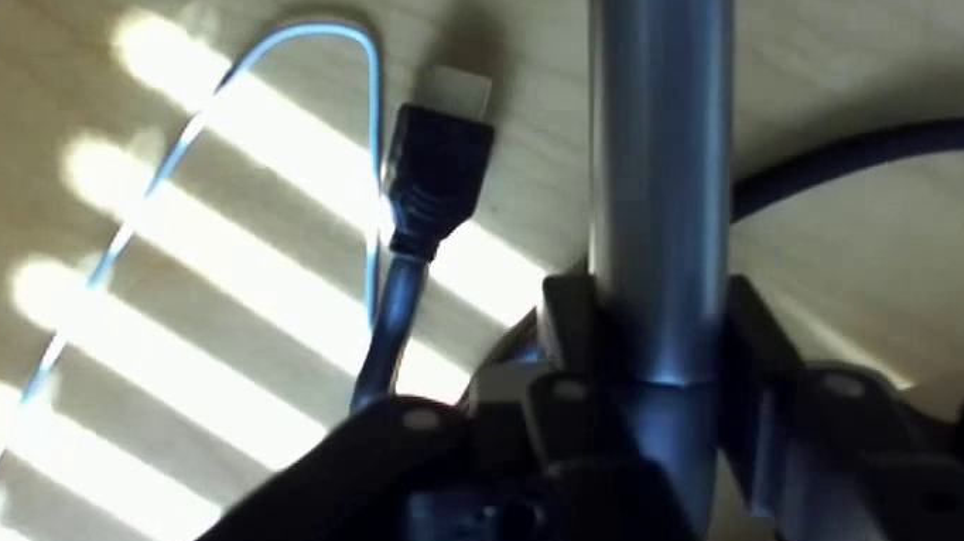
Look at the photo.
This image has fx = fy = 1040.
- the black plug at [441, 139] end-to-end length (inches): 1.6
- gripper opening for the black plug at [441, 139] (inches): 0.8
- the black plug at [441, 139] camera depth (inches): 8.5
